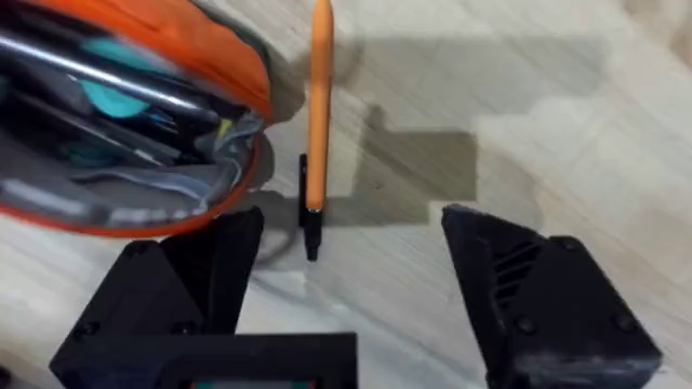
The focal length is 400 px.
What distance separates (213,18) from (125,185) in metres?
0.097

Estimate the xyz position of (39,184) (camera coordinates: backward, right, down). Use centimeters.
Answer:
(-14.9, -11.8, -0.2)

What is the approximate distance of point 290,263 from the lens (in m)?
0.248

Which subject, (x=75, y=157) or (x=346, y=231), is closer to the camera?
(x=75, y=157)

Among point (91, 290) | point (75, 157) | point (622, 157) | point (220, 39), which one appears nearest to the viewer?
point (220, 39)

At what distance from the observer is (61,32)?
0.553 ft

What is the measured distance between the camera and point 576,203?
0.758ft

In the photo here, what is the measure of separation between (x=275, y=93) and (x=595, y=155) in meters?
0.182

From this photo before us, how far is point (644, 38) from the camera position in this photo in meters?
0.205

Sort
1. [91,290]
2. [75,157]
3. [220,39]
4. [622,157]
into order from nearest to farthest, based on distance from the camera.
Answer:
1. [220,39]
2. [75,157]
3. [622,157]
4. [91,290]

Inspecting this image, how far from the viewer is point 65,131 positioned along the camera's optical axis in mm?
199

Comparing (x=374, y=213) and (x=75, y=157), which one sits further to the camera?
(x=374, y=213)

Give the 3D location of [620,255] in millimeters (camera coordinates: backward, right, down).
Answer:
(-240, 164, 41)

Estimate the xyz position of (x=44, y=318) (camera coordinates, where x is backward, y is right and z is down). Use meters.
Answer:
(-0.264, -0.205, 0.087)

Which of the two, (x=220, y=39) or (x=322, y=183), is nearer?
(x=220, y=39)

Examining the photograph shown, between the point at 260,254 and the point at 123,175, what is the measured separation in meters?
0.088

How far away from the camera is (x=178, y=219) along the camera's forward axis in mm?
191

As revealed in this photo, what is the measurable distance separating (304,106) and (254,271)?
109mm

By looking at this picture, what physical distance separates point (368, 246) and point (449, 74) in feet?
0.362

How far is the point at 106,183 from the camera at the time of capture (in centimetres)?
19.5

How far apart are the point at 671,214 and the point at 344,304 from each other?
0.666 ft

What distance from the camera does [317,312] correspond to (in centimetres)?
25.8

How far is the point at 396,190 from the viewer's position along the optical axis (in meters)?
0.232
